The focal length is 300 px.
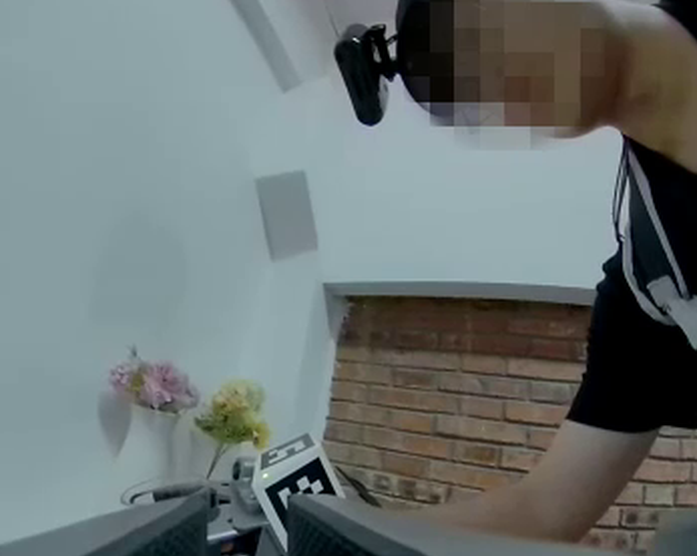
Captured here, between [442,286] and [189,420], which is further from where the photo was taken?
[442,286]

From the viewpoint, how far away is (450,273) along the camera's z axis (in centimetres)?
81.2

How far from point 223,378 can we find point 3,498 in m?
0.485

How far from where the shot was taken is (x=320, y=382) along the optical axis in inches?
31.79

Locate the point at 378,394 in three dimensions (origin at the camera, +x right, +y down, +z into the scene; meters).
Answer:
(0.096, 0.322, 0.834)

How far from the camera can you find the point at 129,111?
0.436 m

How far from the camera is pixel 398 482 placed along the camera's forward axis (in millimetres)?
699

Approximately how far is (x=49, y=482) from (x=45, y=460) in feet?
0.117

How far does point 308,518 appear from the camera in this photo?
0.082 meters

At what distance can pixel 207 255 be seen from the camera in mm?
609

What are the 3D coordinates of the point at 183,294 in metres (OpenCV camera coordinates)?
(-0.312, 0.020, 0.529)

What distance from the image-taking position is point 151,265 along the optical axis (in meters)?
0.461

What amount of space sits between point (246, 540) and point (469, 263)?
31.03 inches

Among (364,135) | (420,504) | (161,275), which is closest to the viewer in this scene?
(161,275)

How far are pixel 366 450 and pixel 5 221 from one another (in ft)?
2.973

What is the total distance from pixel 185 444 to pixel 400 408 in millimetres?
573

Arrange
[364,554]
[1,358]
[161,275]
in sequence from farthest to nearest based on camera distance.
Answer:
[161,275], [1,358], [364,554]

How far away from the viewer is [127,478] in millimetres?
276

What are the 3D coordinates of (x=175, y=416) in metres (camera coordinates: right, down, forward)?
(-0.242, 0.194, 0.352)

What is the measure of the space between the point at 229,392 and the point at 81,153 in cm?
48.1

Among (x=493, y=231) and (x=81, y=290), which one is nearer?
(x=81, y=290)

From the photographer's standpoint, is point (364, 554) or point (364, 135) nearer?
point (364, 554)

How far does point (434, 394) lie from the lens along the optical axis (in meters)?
0.807
